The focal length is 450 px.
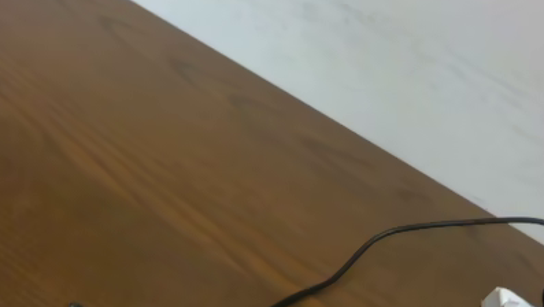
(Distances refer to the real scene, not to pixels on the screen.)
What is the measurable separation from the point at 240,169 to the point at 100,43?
0.248 meters

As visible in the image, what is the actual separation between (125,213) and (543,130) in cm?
49.5

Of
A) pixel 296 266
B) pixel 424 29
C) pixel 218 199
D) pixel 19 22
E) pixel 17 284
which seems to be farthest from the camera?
pixel 424 29

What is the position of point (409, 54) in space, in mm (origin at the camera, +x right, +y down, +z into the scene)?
(176, -127, 566)

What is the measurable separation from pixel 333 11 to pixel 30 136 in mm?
387

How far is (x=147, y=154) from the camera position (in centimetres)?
40.8

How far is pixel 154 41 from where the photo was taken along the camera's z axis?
2.003 feet

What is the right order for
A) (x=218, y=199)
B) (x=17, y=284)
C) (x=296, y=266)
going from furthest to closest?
(x=218, y=199)
(x=296, y=266)
(x=17, y=284)

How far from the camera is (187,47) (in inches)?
25.24

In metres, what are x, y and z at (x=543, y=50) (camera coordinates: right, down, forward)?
(0.319, -0.122, 0.505)

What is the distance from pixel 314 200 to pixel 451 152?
9.83 inches

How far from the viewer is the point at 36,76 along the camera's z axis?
1.454ft

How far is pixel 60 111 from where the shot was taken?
41.2 cm

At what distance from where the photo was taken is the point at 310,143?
1.793 feet

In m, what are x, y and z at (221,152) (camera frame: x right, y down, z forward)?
(-0.050, 0.000, 0.456)

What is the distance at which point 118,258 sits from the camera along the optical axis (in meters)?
0.304

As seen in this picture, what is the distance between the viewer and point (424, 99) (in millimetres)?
578

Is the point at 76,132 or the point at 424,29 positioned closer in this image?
the point at 76,132

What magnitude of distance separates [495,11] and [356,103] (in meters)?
0.202

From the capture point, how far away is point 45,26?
0.530 m

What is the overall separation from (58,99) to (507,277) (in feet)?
1.633

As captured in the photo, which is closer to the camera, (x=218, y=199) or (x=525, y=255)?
(x=218, y=199)

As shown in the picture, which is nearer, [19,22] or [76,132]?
[76,132]
